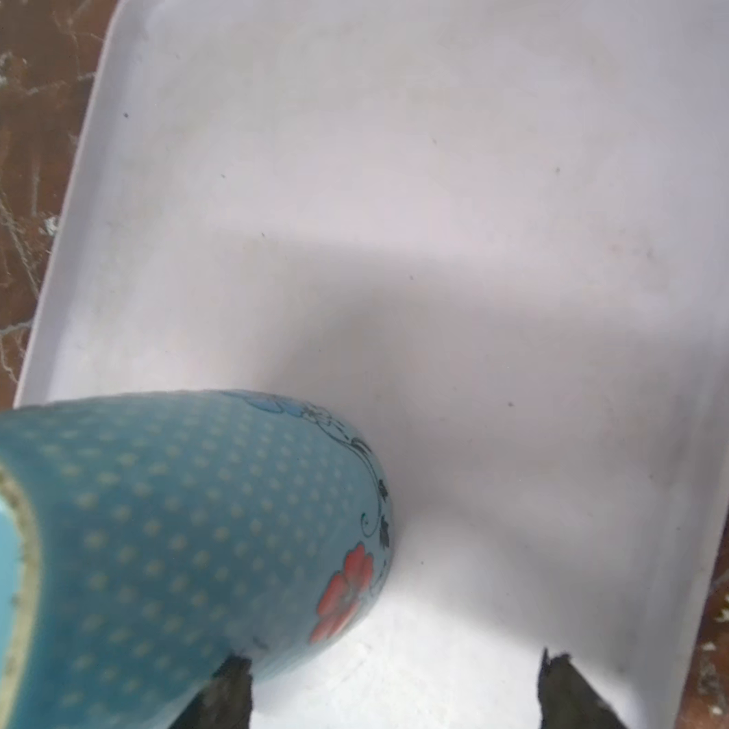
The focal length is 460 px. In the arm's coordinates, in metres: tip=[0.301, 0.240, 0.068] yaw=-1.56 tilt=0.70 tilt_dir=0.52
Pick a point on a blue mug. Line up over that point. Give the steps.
Blue mug: pixel (88, 546)
Going straight down, the gripper lands at: (452, 608)
Offset right in the picture ≈ -0.034 m
Offset up in the picture ≈ 0.028 m
Picture right, in the arm's axes = (cos(yaw), sin(yaw)) = (cos(-1.56), sin(-1.56)) = (0.011, -1.000)
Picture up, in the arm's axes = (-sin(yaw), cos(yaw)) = (1.000, 0.011)
Move = offset right × picture right + offset up × picture up = -0.034 × (0.011, -1.000) + 0.028 × (1.000, 0.011) = (0.028, 0.034) m
New position = tip + move = (0.301, 0.240) + (0.028, 0.034) = (0.329, 0.274) m
Distance to move = √(0.028² + 0.034²) = 0.044 m
Lined up before the move (within 0.02 m)? 0.044 ≥ 0.02, so no
